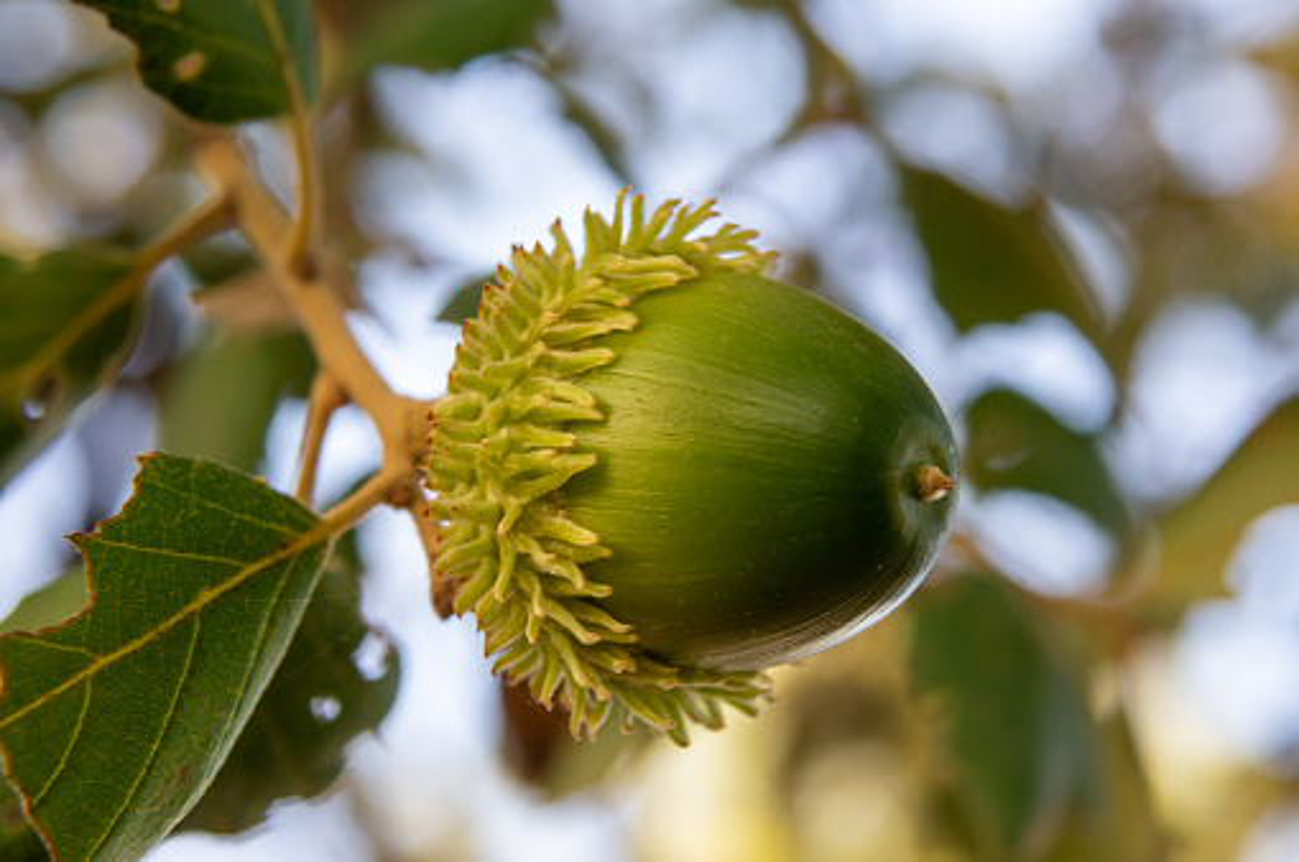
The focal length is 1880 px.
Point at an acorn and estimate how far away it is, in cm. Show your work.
Position in the image: (677, 470)
Edge pixels: (437, 409), (942, 541)
Apparent size = √((942 - 437)² + (541 - 409)²) = 522 px
True size ≈ 3.2 cm
Distance = focal length · true size / apparent size = 1880 · 3.2 / 522 = 11.5 cm
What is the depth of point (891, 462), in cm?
11.4
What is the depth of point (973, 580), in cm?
17.2
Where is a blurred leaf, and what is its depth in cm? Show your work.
Position in the image: (307, 707)
Edge pixels: (230, 832), (358, 557)
Apparent size = √((358 - 230)² + (832 - 557)²) = 303 px
True size ≈ 2.1 cm
Distance = focal length · true size / apparent size = 1880 · 2.1 / 303 = 13.0 cm
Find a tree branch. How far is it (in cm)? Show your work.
Position in the image: (315, 304)
Edge pixels: (210, 141), (414, 467)
Apparent size = √((414 - 210)² + (467 - 141)²) = 385 px
True size ≈ 2.8 cm
Distance = focal length · true size / apparent size = 1880 · 2.8 / 385 = 13.7 cm
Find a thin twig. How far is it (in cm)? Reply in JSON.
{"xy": [315, 432], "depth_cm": 12.8}
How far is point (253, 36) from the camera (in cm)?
14.2
